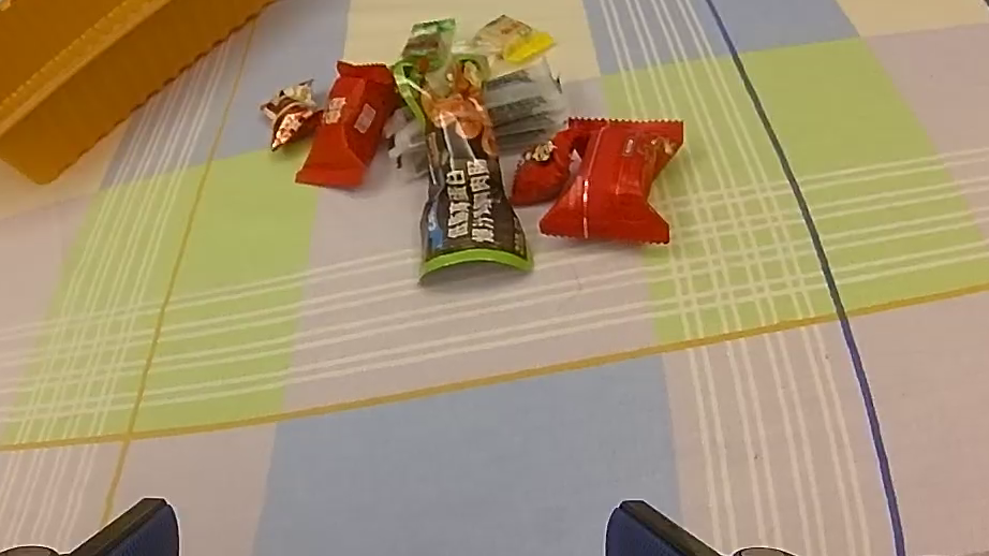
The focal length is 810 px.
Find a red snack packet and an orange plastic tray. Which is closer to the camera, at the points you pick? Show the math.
Red snack packet: at (362, 98), depth ≈ 37.6 cm
Orange plastic tray: at (46, 102), depth ≈ 42.9 cm
Depths: 37.6 < 42.9
Closer to the camera: red snack packet
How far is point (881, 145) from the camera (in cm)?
30.7
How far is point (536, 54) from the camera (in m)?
0.41
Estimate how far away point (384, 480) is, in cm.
28.2
